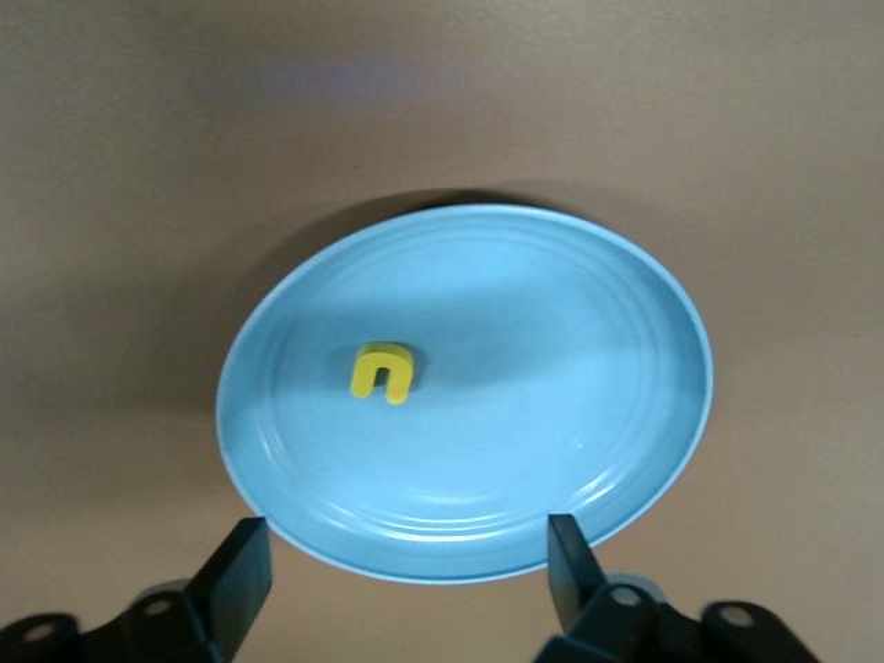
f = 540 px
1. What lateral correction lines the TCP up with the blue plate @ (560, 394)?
Right 62 millimetres
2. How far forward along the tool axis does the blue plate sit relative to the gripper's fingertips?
74 millimetres
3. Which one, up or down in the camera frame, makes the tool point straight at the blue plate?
Up
